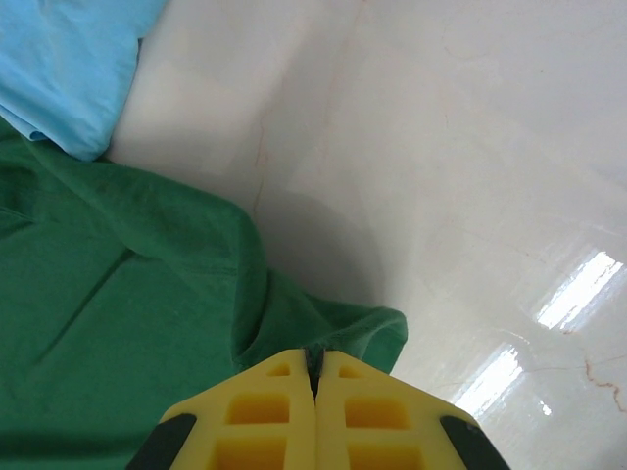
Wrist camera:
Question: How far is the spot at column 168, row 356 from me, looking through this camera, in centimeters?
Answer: 29.7

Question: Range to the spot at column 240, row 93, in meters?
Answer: 0.251

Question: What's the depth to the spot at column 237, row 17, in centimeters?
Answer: 24.4

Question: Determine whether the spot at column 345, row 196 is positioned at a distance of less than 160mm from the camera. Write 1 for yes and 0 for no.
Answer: 0

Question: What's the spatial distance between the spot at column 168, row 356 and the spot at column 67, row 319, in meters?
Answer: 0.099

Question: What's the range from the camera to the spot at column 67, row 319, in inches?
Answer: 12.5

